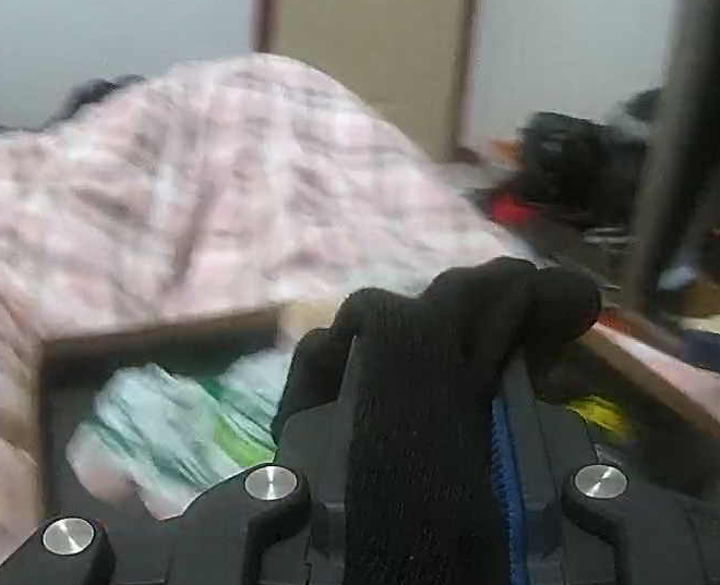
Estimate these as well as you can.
> Where in the image do you see the black sock, and how far from the camera (in m)? Not visible? Then just say none.
422,527, 0.09 m
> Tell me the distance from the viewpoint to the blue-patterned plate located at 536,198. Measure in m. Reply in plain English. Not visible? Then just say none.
none
